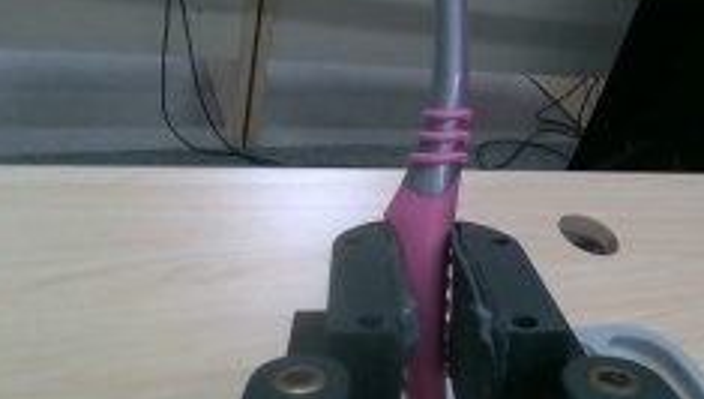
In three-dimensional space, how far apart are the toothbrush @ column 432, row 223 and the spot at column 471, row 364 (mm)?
30 millimeters
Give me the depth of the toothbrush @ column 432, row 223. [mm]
109 millimeters
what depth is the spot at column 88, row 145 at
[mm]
1529 millimeters
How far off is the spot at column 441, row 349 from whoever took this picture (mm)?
105 millimeters
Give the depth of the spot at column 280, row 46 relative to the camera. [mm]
1547 millimeters
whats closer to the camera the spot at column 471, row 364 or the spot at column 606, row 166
the spot at column 471, row 364
